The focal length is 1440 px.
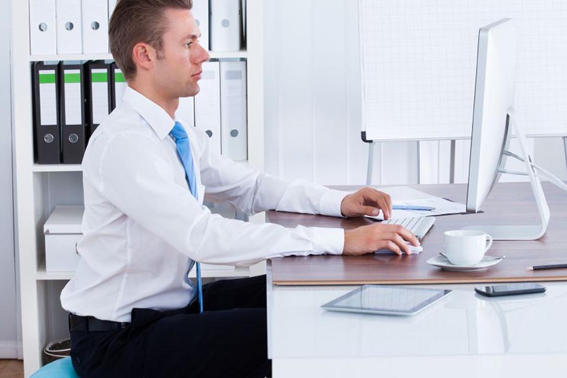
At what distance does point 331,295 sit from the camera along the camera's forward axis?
7.09ft

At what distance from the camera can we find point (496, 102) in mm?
2679

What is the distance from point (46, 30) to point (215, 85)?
0.59 m

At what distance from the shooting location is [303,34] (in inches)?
214

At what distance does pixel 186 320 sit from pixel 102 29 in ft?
7.25

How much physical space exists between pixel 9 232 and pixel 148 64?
256 cm

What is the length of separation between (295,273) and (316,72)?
316 centimetres

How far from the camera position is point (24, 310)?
4.94 metres

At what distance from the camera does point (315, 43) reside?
5.45 meters

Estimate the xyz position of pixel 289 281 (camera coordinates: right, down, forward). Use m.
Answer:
(0.01, 0.15, 2.28)

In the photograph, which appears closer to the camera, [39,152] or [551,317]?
[551,317]

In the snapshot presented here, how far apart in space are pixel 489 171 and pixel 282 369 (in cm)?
123

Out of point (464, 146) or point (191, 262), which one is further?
point (464, 146)

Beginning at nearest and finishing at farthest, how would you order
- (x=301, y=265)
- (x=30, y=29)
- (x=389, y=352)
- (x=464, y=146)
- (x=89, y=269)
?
(x=389, y=352) → (x=301, y=265) → (x=89, y=269) → (x=30, y=29) → (x=464, y=146)

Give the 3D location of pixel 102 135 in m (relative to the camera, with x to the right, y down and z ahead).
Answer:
(-0.35, -0.10, 2.81)

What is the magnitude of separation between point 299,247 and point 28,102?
239cm

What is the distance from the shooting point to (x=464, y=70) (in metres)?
5.06

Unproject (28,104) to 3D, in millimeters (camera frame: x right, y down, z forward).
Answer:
(-846, -280, 4803)

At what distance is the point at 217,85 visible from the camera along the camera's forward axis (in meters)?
4.85

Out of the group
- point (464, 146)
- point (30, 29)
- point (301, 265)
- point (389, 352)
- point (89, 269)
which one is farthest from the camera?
point (464, 146)

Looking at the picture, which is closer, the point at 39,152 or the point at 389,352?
the point at 389,352

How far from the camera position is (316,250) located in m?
2.63

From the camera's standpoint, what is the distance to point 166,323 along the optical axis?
273 centimetres
